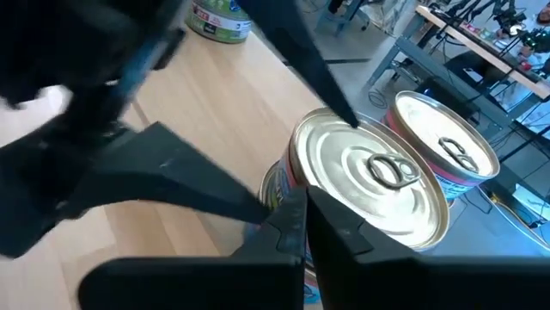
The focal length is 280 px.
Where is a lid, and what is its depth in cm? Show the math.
Position in the image: (357, 163)
Opposite edges: (301, 124), (448, 221)
Apparent size = √((448 − 301)² + (221 − 124)²) = 176 px
Physical size ≈ 8.8 cm
Distance = focal length × physical size ÷ apparent size = 280 × 8.8 ÷ 176 = 14.0 cm
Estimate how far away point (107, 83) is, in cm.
10.7
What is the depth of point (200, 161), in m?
0.136
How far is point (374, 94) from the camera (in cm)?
259.6
